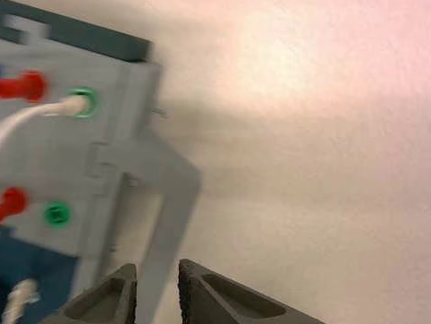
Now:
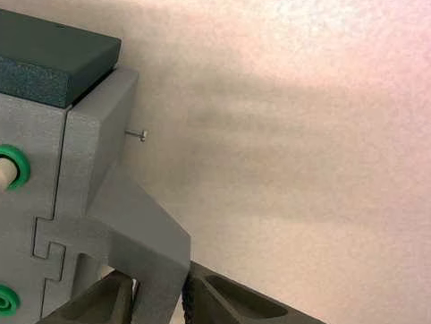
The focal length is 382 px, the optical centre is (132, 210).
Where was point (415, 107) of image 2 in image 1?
[326, 17]
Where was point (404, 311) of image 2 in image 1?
[365, 206]
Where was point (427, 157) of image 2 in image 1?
[346, 57]
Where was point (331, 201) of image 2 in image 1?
[280, 107]
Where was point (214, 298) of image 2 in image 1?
on the gripper
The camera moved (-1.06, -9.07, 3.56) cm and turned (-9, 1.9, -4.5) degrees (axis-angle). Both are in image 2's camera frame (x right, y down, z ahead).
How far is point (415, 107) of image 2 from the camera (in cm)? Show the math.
In image 1: (326, 17)
Lens distortion: small
Corrected for the turn = (326, 17) rotated by (9, -1.9, 4.5) degrees = (346, -44)
Shift in y = -44 - 107 = -151 px
Pixels from centre = -44 - 210 = -254 px
Depth = (focal length * move down - pixels from centre * move ahead) / shift = (382 * (-9.07) - (-254) * 3.56) / (-151) = (-3464.74 - (-904.24)) / (-151) = -2560.5 / (-151) = 17.0 cm
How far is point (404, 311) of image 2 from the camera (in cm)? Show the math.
In image 1: (365, 206)
Lens distortion: small
Corrected for the turn = (365, 206) rotated by (9, -1.9, 4.5) degrees = (352, 164)
Shift in y = 164 - 311 = -147 px
Pixels from centre = 164 - 210 = -46 px
Depth = (focal length * move down - pixels from centre * move ahead) / shift = (382 * (-9.07) - (-46) * 3.56) / (-147) = (-3464.74 - (-163.76)) / (-147) = -3300.98 / (-147) = 22.5 cm
